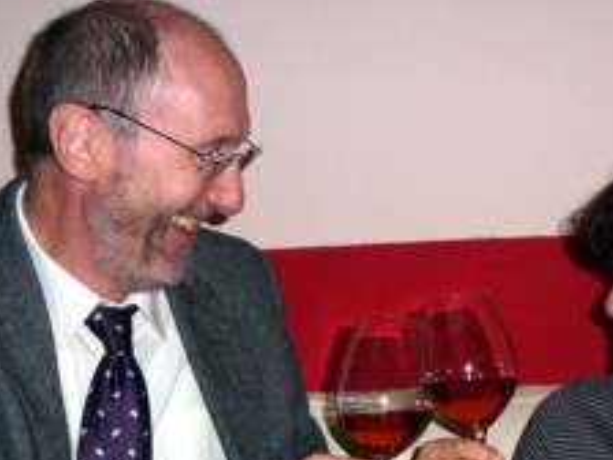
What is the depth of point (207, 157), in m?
1.108
